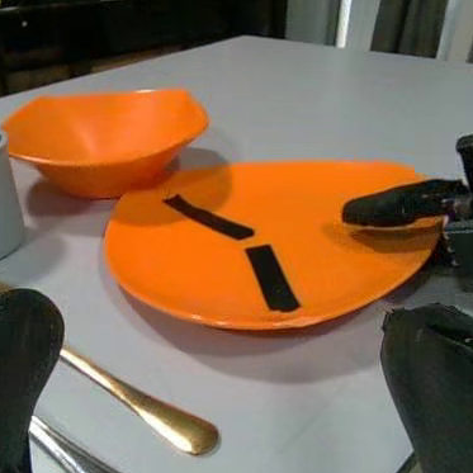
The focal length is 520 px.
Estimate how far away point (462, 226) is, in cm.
26.4
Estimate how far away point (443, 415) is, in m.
0.08
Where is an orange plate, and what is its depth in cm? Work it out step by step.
Location: (184, 268)
Opposite edges: (105, 251), (436, 240)
Size in pixels = √((436 − 105)² + (251 − 240)²) = 331 px
Real size ≈ 21.0 cm
Depth = focal length × real size ÷ size in pixels = 520 × 21.0 ÷ 331 = 33.0 cm
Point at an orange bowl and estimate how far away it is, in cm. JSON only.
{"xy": [102, 146], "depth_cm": 51.7}
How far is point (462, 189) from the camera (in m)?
0.27
